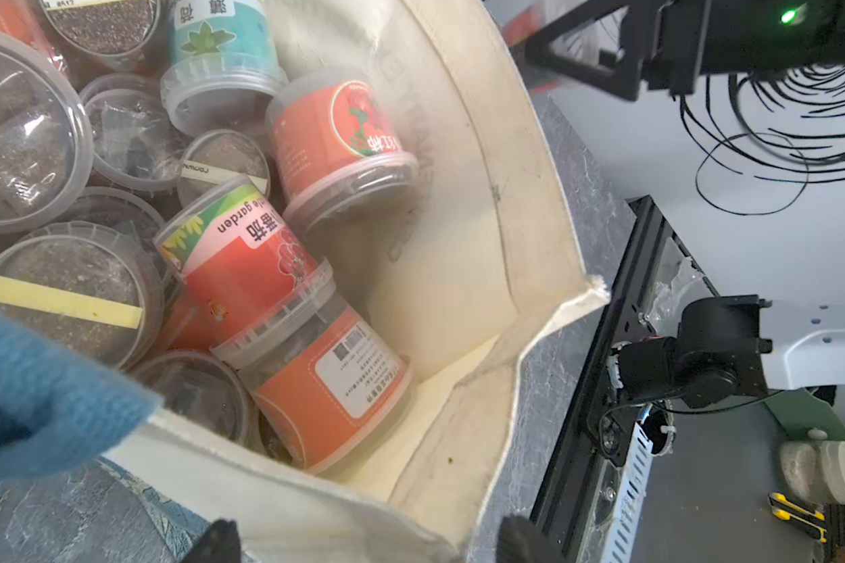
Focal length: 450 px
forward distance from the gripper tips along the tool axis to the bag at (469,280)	14 cm
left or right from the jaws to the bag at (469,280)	right
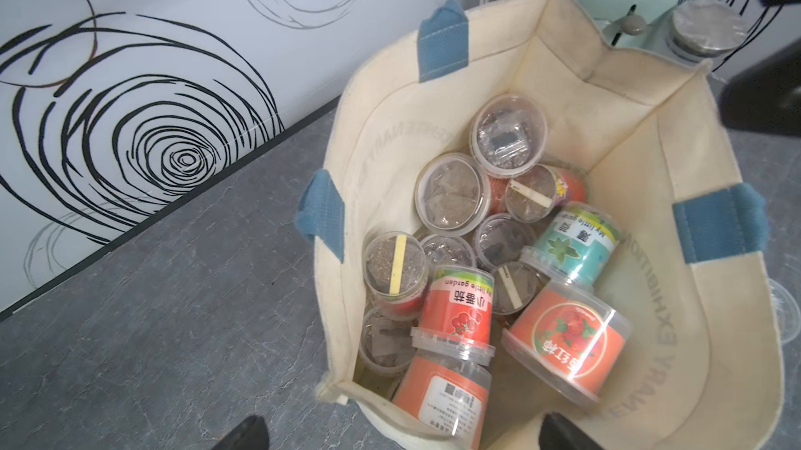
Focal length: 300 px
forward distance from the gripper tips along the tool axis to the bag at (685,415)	6 cm
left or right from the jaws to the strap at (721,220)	right
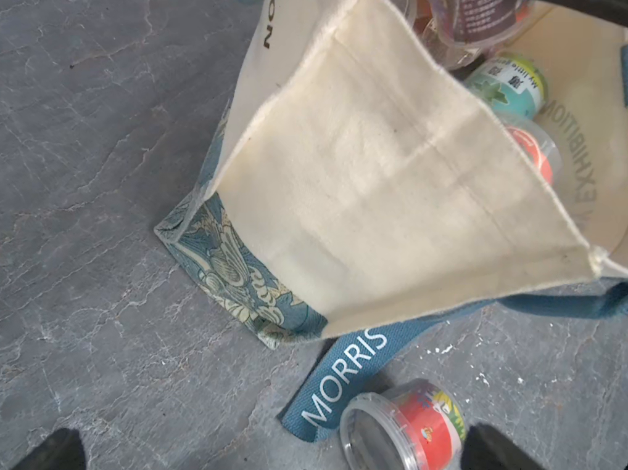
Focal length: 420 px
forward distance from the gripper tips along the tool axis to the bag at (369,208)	9 cm
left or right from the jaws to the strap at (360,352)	right
